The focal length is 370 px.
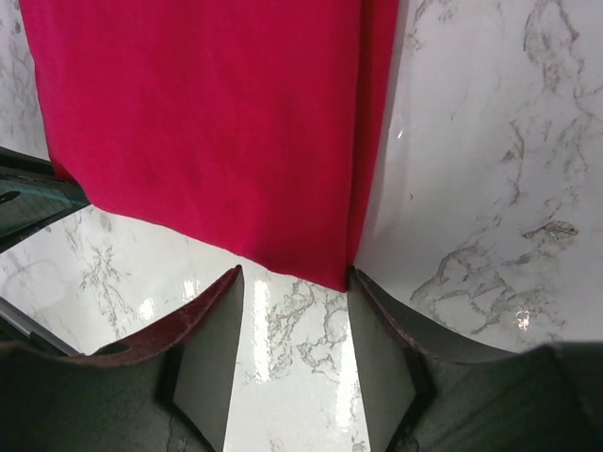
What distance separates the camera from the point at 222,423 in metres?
0.110

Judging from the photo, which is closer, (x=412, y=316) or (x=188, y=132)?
(x=412, y=316)

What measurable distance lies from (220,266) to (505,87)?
0.492ft

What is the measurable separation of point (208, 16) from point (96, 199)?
12.0 centimetres

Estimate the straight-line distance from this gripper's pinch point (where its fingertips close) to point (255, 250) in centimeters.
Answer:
2.2

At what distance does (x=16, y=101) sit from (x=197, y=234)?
191mm

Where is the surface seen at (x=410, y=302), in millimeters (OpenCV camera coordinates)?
(43, 29, 142)

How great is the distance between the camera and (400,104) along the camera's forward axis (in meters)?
0.119

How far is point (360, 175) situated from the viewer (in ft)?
0.430

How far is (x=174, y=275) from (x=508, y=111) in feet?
0.624

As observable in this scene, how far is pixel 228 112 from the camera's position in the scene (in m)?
0.139

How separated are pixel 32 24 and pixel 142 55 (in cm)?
7.3

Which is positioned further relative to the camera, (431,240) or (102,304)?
(102,304)

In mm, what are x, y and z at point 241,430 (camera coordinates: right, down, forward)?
(-39, 137, 246)

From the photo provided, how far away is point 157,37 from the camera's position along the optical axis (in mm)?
144

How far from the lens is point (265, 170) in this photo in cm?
14.0

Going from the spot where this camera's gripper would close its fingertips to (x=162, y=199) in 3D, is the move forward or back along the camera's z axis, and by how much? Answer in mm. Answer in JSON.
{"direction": "forward", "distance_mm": 22}

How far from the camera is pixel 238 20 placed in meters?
0.124

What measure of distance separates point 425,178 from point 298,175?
4.4 centimetres

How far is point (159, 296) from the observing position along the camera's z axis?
24.0 centimetres

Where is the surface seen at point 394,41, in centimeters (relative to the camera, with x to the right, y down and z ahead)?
(2.9, -5.7, 11.3)

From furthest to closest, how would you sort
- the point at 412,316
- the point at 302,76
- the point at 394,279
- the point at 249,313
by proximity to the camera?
the point at 249,313, the point at 394,279, the point at 302,76, the point at 412,316

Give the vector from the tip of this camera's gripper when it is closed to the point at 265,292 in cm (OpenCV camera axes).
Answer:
(-1.5, 1.2, 3.5)

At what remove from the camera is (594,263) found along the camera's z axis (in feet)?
0.345

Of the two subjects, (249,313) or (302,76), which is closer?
(302,76)

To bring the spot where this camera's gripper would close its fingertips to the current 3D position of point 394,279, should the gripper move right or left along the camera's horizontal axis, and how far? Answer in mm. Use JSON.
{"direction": "right", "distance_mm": 38}

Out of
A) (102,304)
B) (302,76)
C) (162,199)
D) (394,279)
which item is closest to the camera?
(302,76)
